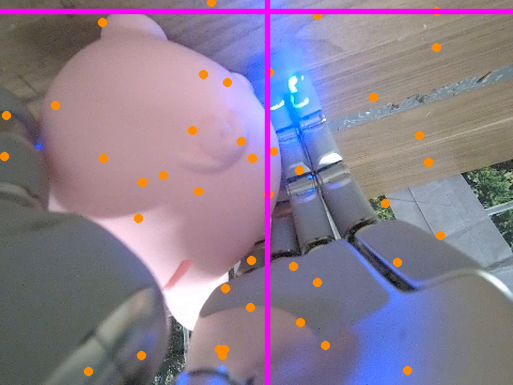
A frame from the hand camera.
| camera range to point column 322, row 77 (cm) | 17 |
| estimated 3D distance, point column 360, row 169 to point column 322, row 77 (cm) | 18 |
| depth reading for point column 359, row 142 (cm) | 26 |
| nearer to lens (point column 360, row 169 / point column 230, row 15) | point column 230, row 15 |
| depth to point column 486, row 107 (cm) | 25 |
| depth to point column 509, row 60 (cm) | 19 |
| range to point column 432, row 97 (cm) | 22 |
